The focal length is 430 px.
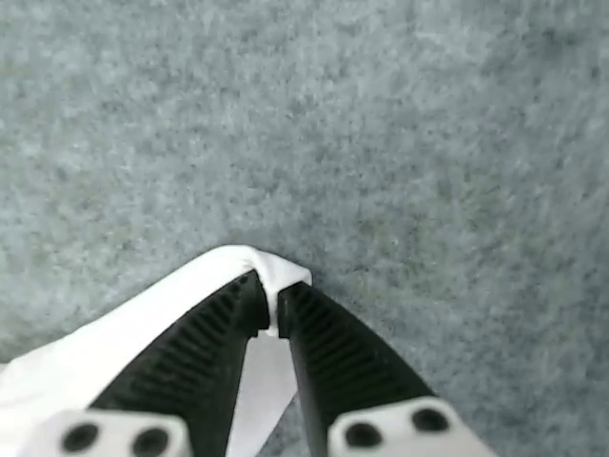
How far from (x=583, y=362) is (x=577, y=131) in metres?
0.066

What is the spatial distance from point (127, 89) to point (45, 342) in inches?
3.20

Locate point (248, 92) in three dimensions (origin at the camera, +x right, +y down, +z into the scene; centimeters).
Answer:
(-1.3, -3.3, 11.0)

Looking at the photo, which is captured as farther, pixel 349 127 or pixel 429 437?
pixel 349 127

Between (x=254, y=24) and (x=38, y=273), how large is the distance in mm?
94

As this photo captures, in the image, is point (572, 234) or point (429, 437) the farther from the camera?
point (572, 234)

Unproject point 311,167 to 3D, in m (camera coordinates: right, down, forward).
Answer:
(0.003, -0.015, 0.114)

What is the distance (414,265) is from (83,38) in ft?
0.345

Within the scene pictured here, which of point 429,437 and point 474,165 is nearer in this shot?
point 429,437

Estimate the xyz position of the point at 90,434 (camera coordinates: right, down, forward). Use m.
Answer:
(-0.035, 0.035, 0.073)

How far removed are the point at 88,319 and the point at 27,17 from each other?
0.084 meters

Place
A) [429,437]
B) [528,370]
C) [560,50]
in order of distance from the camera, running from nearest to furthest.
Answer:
[429,437] < [560,50] < [528,370]

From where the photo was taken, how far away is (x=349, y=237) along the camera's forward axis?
11.9 cm

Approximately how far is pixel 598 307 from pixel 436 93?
0.075 meters

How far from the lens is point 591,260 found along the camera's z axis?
4.57 inches

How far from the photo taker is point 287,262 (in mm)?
120

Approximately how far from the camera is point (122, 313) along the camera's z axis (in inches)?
4.96

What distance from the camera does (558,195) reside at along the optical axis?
11.2cm

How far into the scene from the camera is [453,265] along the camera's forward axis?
11.9 cm

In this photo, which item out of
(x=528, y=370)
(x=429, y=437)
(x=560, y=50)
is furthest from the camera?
(x=528, y=370)

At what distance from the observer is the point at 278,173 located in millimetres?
115

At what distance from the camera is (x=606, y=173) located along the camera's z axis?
0.110 m

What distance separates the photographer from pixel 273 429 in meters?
0.131
